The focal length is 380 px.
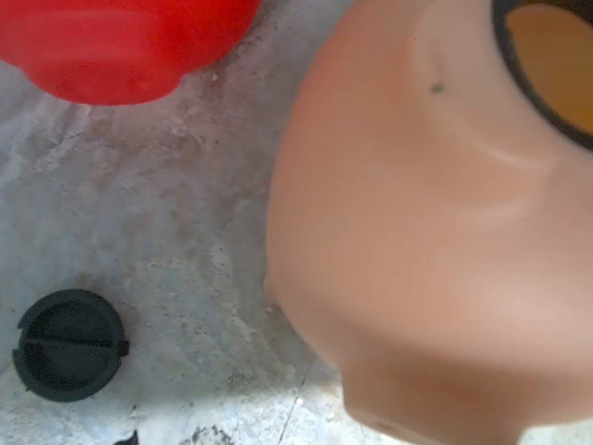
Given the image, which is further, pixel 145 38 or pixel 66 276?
pixel 66 276

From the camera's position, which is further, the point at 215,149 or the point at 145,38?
the point at 215,149

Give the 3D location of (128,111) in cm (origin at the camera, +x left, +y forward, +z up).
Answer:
(6.5, 15.2, 4.0)

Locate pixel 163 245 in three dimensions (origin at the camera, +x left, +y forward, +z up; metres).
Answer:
(0.051, 0.148, -0.009)

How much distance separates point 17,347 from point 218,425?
7.3cm

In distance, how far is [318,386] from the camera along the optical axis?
0.148 meters

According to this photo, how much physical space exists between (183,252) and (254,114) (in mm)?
60

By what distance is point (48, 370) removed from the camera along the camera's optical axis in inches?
5.23

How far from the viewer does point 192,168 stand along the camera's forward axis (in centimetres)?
15.3

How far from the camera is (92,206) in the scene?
146 mm

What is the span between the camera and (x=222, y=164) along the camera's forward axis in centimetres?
15.4

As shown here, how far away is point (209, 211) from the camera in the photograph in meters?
0.151

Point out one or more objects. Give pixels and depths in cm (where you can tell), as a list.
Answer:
- peach pig (450,255)
- black plug (71,344): 13.3 cm

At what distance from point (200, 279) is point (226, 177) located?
3.9 centimetres

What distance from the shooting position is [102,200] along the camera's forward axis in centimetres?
14.7

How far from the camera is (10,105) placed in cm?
14.7

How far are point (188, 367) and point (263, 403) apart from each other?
0.102 ft

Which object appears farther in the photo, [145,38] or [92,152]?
[92,152]
